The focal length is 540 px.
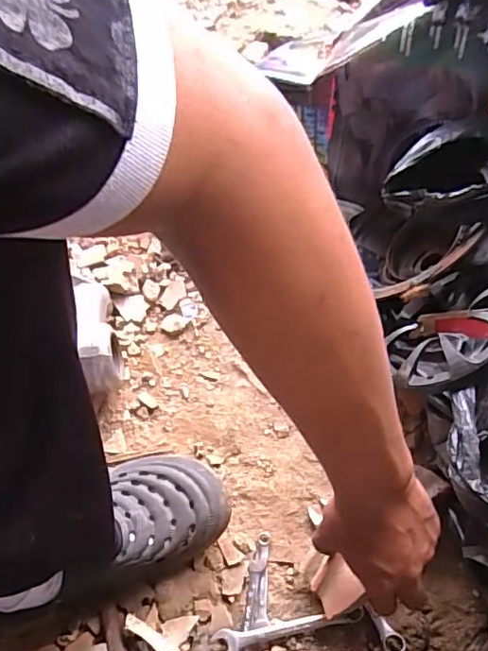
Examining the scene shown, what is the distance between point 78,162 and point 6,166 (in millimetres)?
18

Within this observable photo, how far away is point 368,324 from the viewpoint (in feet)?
0.872

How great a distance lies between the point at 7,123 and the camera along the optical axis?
144mm

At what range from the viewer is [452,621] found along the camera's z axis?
17.89 inches

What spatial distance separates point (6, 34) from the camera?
0.470 feet

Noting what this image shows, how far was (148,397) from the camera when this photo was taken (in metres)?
0.635

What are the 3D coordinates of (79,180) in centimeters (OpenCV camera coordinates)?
(-4.2, -3.5, 16.4)

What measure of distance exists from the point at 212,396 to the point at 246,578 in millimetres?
212

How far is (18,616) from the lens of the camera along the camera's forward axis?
49.7 cm

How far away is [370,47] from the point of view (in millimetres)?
672

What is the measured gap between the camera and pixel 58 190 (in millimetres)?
162

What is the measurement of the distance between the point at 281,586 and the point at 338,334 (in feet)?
1.121

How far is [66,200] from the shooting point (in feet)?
0.545

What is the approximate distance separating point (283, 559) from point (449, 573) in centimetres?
16.4

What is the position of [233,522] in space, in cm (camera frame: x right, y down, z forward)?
(-0.9, 20.9, 53.4)

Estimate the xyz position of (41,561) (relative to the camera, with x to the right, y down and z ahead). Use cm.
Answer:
(-15.2, 18.6, 40.2)
